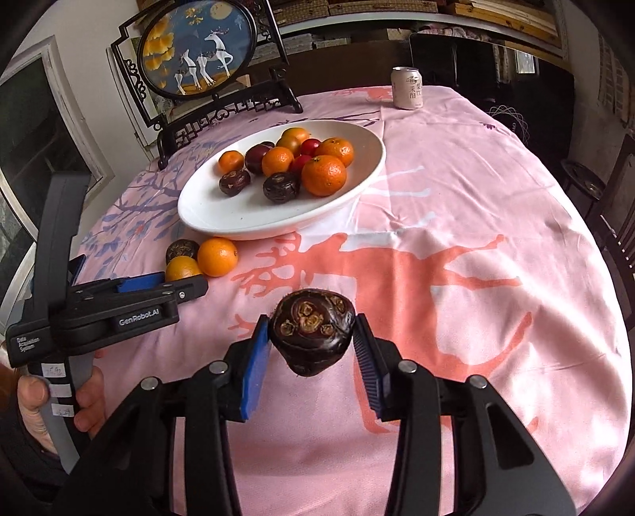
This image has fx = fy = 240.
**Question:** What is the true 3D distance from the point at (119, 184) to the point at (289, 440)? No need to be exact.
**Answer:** 157 centimetres

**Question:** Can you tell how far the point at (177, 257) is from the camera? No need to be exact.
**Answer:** 20 centimetres

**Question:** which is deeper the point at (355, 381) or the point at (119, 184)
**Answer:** the point at (119, 184)

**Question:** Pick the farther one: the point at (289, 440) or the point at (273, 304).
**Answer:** the point at (273, 304)

